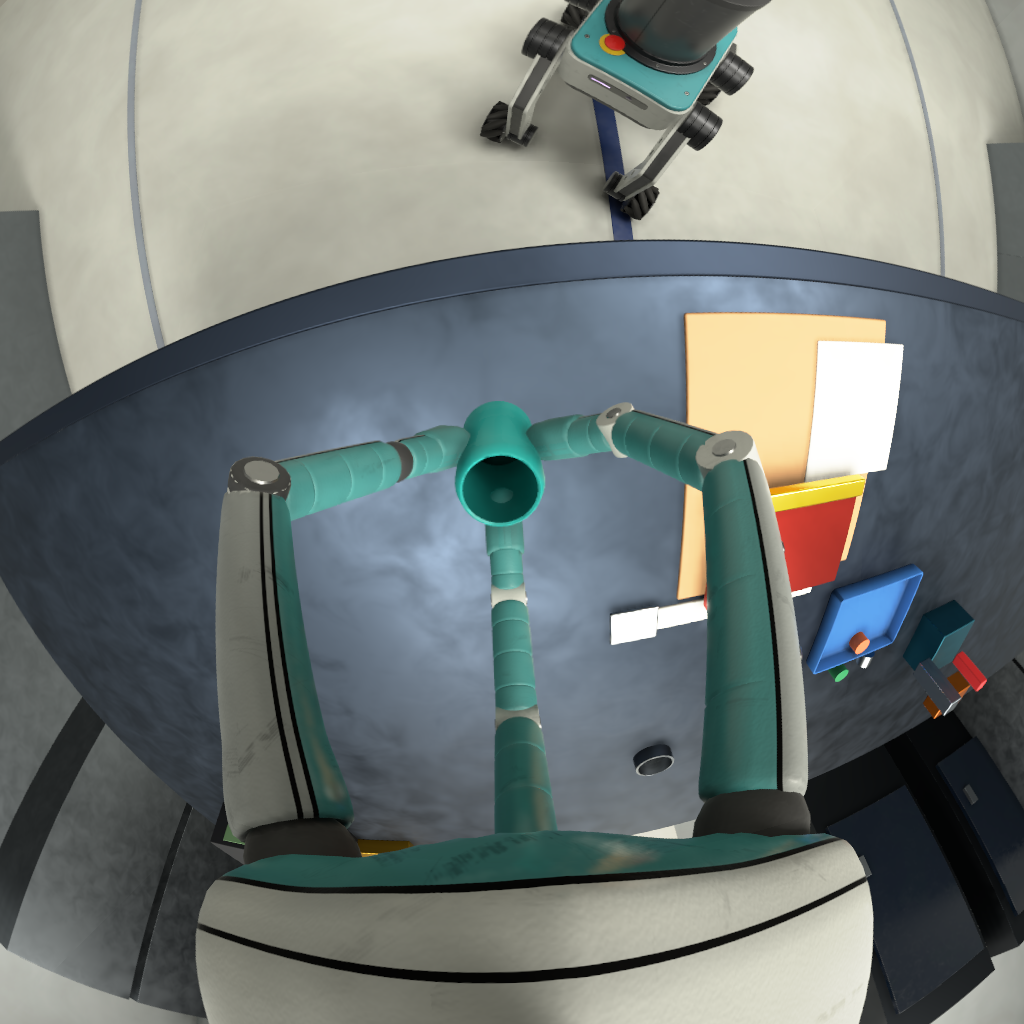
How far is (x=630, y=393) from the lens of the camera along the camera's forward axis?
0.946ft

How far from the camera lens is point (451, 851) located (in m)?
0.027

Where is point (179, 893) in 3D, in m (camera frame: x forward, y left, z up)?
(0.877, 1.227, -1.407)

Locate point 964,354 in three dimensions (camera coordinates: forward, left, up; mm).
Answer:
(269, -465, 162)

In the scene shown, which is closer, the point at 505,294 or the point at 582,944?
the point at 582,944

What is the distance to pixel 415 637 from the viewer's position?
381 millimetres

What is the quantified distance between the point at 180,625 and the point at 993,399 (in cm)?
94.9

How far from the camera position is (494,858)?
0.080 ft

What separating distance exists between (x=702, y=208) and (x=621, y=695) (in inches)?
44.03

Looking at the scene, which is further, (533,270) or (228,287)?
(228,287)

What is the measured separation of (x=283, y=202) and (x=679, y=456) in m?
1.197

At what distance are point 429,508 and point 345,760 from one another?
390 mm

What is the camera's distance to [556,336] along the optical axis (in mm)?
268

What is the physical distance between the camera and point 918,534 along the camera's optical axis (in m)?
0.370

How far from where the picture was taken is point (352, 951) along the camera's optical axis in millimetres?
17

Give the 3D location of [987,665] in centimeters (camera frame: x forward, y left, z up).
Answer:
(60.4, -117.9, -38.1)

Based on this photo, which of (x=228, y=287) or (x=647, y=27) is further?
(x=228, y=287)

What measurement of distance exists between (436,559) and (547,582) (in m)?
0.091

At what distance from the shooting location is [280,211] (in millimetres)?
825

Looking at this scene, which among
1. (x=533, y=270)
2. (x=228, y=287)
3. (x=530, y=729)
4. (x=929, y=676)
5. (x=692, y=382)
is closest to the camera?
(x=530, y=729)

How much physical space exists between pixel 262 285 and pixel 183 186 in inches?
16.68

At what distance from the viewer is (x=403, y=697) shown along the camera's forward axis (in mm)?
421

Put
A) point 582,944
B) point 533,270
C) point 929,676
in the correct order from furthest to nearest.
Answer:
point 929,676, point 533,270, point 582,944
